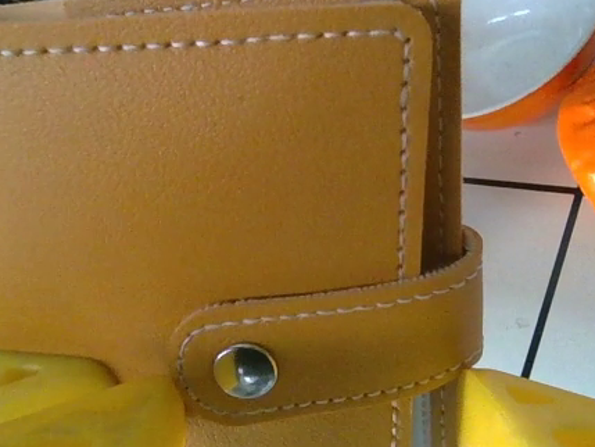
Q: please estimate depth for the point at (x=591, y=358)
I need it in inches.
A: 9.2 inches
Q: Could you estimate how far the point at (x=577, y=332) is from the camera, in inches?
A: 9.5 inches
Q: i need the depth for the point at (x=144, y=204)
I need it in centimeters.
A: 7.5 centimeters
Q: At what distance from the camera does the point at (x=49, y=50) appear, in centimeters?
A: 6.7 centimeters
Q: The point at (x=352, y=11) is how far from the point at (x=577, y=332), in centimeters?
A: 22.7 centimeters
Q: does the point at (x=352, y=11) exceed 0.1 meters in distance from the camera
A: no
